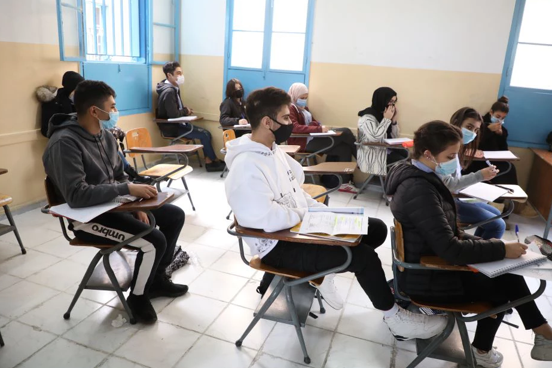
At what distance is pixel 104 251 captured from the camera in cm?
214

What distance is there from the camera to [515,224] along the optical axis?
12.3 feet

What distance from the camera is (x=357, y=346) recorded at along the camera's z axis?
2.11 meters

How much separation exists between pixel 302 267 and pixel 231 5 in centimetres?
422

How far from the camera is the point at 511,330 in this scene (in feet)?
7.51

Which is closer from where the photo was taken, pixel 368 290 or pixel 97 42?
pixel 368 290

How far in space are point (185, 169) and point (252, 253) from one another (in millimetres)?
1902

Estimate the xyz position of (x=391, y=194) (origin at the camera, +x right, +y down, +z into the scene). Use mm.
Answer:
(518, 47, 1889)

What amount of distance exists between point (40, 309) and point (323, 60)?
3.84 metres

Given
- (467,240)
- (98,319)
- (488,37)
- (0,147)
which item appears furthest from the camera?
(488,37)

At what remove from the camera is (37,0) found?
11.5 feet

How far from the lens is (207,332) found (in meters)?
2.18

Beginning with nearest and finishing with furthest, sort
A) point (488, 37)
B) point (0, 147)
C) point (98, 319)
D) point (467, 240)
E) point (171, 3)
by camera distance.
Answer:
point (467, 240) → point (98, 319) → point (0, 147) → point (488, 37) → point (171, 3)

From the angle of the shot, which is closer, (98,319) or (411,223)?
(411,223)

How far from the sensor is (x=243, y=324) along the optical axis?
2.26 metres

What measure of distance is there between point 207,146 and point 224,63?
1069 millimetres

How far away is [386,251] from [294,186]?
142cm

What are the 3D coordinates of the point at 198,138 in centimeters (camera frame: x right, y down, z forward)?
(-97, -57, 535)

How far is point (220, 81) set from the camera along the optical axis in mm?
5448

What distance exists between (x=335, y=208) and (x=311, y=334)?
0.71 m

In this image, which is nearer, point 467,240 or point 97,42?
point 467,240

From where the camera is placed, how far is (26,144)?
143 inches

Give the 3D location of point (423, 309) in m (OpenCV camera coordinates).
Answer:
(0.64, 0.55, 1.84)
